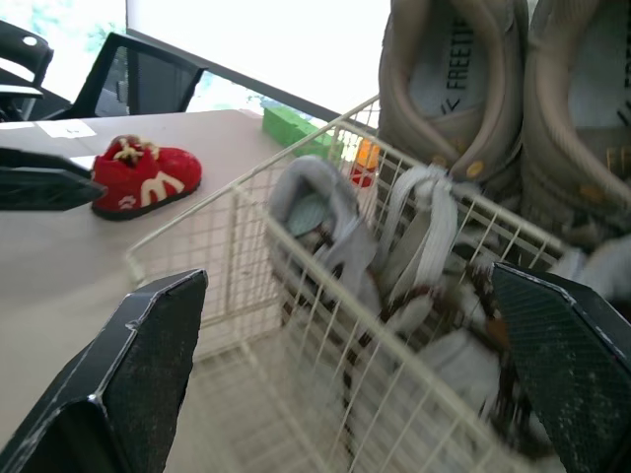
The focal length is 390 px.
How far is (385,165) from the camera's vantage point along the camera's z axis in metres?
0.211

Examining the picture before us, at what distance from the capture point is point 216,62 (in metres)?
1.079

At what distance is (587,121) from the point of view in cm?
15.5

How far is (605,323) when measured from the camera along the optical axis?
66mm

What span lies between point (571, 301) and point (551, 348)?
1.1 cm

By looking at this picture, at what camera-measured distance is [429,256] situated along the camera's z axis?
0.543ft

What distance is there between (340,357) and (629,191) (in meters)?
0.139

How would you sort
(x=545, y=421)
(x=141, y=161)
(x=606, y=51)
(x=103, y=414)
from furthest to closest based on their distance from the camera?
(x=141, y=161), (x=606, y=51), (x=545, y=421), (x=103, y=414)

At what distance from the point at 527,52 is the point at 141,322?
17.2 centimetres

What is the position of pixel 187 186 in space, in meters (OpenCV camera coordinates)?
(-0.147, -0.060, 0.447)

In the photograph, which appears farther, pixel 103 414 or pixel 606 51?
pixel 606 51

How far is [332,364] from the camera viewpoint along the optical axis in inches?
7.67

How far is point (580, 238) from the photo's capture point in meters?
0.167

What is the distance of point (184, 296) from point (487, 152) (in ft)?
0.468

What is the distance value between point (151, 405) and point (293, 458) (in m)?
0.205

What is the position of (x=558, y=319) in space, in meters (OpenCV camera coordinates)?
(0.047, 0.016, 0.073)

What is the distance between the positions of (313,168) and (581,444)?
0.495 ft

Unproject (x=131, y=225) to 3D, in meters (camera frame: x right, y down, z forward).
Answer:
(-0.196, -0.014, 0.412)

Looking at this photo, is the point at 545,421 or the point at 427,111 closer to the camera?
the point at 545,421

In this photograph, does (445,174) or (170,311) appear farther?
(445,174)

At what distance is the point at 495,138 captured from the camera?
16.6cm

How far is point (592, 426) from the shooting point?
65 millimetres

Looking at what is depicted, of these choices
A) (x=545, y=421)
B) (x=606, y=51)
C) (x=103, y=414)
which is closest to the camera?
(x=103, y=414)
